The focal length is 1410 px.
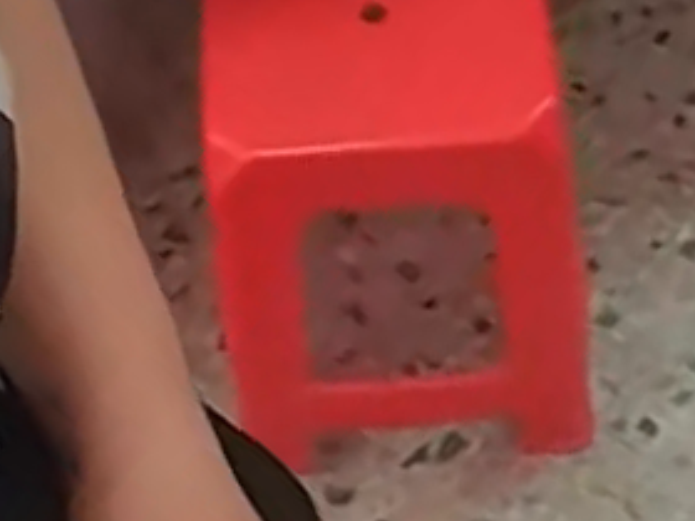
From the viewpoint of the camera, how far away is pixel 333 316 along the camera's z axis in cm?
149.5

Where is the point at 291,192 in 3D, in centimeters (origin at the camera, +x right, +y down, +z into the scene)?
(-4.3, -5.2, 108.2)

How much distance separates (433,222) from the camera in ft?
4.977

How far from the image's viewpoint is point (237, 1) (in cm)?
111.8

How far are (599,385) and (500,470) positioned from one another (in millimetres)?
146

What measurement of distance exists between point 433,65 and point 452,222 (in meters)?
0.445

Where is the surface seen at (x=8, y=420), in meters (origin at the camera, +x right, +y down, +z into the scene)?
(-0.109, 0.052, 0.456)

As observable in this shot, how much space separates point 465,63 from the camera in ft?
3.516

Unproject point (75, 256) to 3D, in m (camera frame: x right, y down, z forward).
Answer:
(-0.086, -0.001, 0.451)

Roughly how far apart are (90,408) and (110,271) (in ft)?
0.145

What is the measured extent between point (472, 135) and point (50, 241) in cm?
64.1

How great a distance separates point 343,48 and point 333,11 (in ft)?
0.106

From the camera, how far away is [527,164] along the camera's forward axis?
102.4 cm

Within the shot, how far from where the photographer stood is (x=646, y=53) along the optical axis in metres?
1.630

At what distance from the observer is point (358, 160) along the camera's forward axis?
1051 mm

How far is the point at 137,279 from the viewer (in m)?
0.460

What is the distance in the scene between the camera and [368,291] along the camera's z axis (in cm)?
150.1

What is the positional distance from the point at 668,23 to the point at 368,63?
712 millimetres
